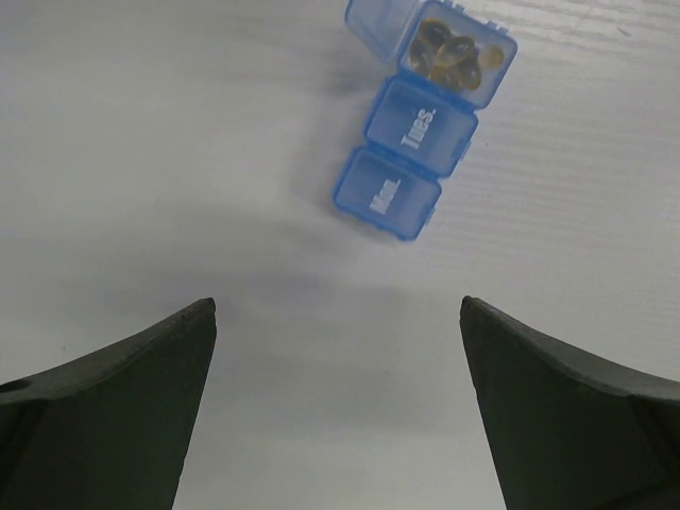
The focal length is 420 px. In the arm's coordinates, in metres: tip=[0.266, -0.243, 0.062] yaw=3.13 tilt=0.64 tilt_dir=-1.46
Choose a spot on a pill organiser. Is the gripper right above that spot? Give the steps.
Pill organiser: at (449, 57)
Spot straight below the gripper: (349, 269)
Error right in the image ≈ 0.040 m
Error up in the image ≈ 0.087 m
Image right, in the arm's axes = (cos(yaw), sin(yaw)) = (cos(3.13), sin(3.13)) = (-1.000, 0.012)
Image up, in the arm's axes = (-sin(yaw), cos(yaw)) = (-0.012, -1.000)
Move = error right * image right + error up * image up = 0.040 * (-1.000, 0.012) + 0.087 * (-0.012, -1.000) = (-0.041, -0.087) m
Target = tip + move = (0.266, -0.243) + (-0.041, -0.087) = (0.225, -0.330) m
Distance to move = sqrt((-0.041)^2 + (-0.087)^2) = 0.096 m
Lined up (within 0.02 m)? 0.096 >= 0.02, so no
